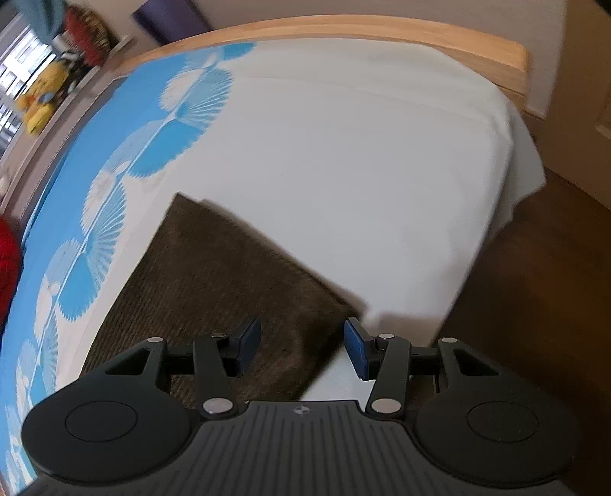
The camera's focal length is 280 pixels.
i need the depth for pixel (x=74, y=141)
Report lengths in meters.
The range from the camera to pixel (x=74, y=141) is 0.760 m.
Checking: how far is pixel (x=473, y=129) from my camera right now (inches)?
Pixel (x=473, y=129) appears at a camera distance of 8.7 in.
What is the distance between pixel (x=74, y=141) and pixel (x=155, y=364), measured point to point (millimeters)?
The direct distance between pixel (x=74, y=141) and pixel (x=155, y=364) works out to 1189 mm.
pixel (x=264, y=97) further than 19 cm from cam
Yes
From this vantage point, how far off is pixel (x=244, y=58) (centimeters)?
Pixel (x=244, y=58) appears at a camera distance of 40.2 cm.
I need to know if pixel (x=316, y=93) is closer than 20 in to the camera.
Yes
